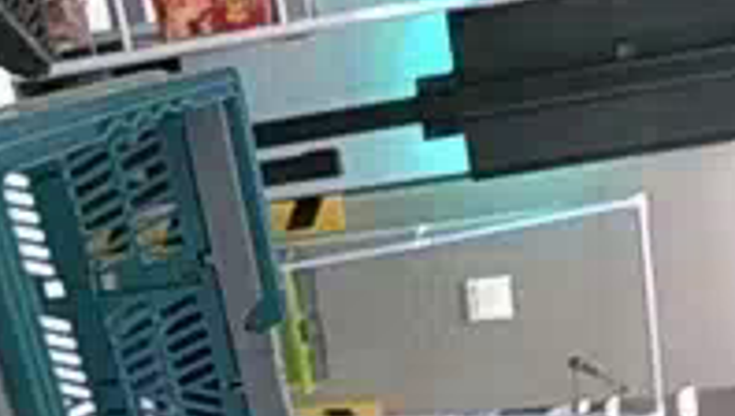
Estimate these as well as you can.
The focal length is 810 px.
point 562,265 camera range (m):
2.223
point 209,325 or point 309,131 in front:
point 209,325
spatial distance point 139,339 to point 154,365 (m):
0.023
